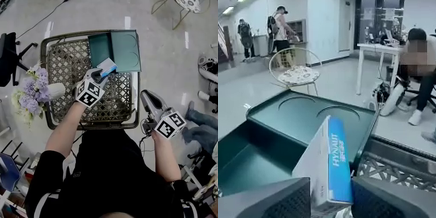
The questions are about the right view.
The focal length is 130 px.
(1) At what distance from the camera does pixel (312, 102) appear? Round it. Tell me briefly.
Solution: Estimated at 1ft.
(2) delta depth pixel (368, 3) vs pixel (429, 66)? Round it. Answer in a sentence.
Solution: Depth difference is 10ft.
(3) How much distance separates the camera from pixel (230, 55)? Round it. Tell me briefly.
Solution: Depth: 13ft.
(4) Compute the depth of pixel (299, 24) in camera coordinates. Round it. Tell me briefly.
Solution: Maybe 11ft.
